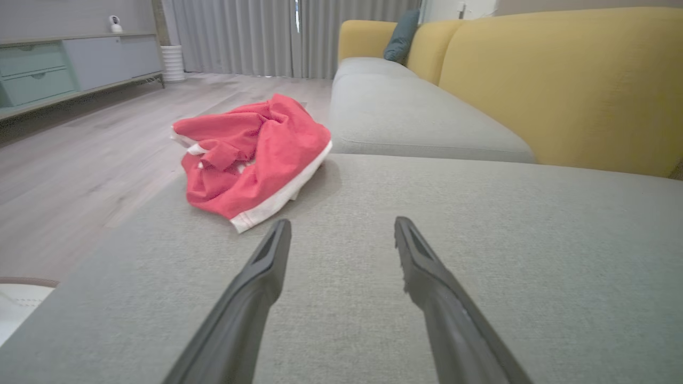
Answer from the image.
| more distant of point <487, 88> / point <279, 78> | point <279, 78> |
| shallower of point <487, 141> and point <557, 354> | point <557, 354> |
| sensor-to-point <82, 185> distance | 1.044 m |
